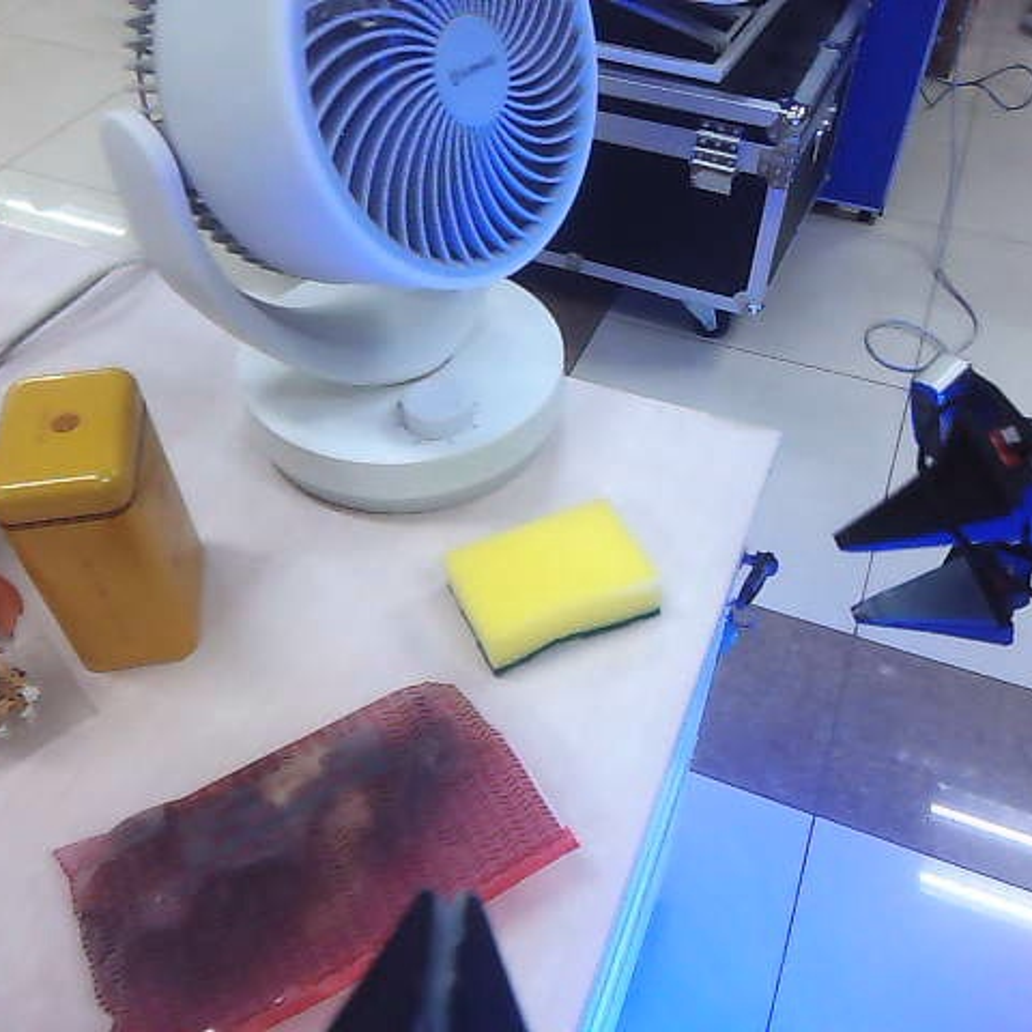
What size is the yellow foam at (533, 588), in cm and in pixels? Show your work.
Actual span ~ 10.3 cm
Opposite edges: (465, 614), (641, 549)
Span in pixels = sqrt((641 - 465)**2 + (614 - 549)**2) = 188 px
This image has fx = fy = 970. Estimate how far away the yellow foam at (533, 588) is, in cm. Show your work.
Depth = focal length * actual span / span in pixels = 970 * 10.3 / 188 = 53.1 cm
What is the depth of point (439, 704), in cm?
47.0
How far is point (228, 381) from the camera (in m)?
0.676
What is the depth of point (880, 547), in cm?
49.3
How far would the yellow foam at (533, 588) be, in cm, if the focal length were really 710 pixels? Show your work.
Depth = focal length * actual span / span in pixels = 710 * 10.3 / 188 = 38.9 cm
